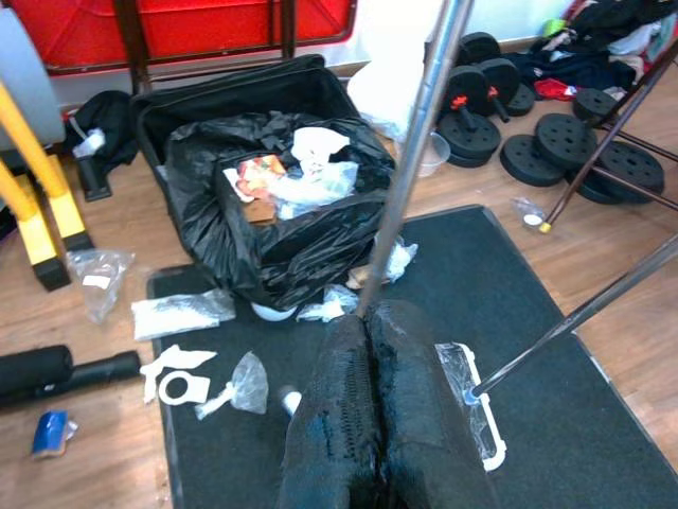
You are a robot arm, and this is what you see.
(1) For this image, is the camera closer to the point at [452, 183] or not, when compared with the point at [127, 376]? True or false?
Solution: False
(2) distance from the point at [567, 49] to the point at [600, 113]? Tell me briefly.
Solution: Looks like 32.5 centimetres.
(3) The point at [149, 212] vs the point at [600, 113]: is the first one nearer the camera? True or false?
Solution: True
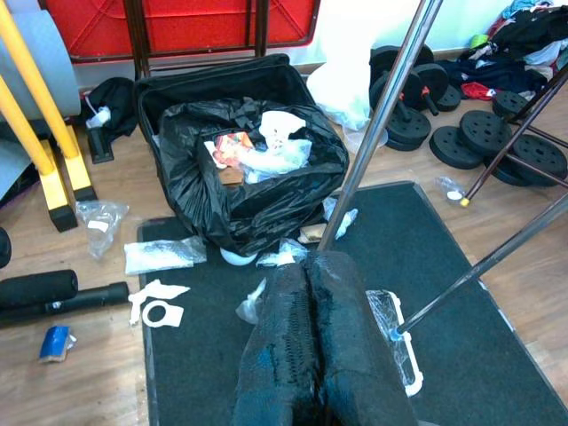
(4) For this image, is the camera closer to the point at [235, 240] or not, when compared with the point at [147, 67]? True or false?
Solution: True
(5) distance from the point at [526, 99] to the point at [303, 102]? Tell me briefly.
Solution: Looks like 117.9 centimetres.
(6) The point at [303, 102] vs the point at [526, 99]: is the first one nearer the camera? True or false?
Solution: True
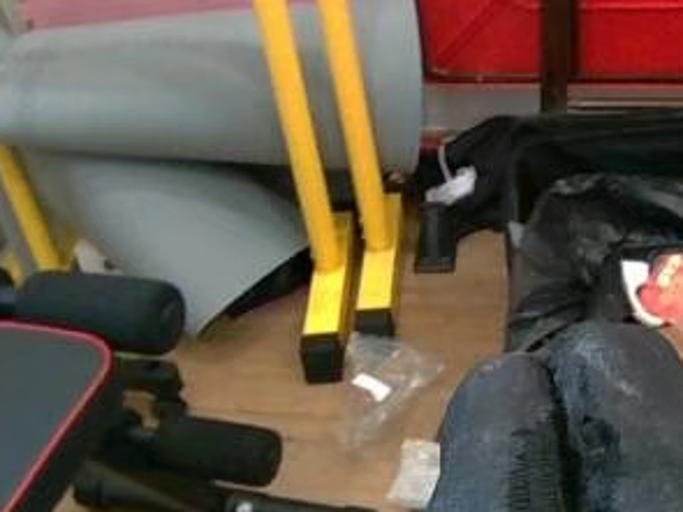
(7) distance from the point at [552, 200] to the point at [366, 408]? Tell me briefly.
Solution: Looks like 34.0 centimetres.
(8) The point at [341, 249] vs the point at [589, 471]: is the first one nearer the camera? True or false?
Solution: False
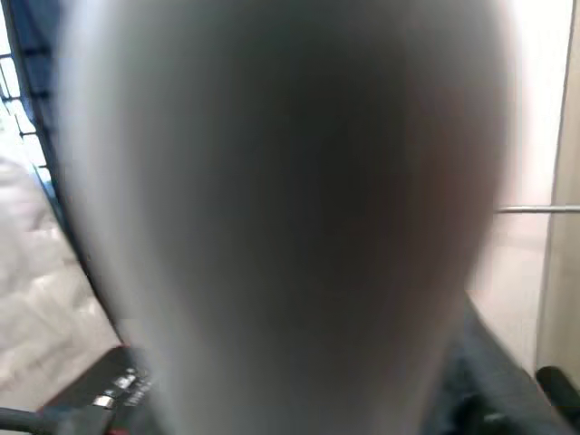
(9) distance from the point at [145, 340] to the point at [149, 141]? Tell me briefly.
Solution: Looks like 3.7 centimetres.
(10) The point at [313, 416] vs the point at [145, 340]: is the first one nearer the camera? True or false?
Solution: False
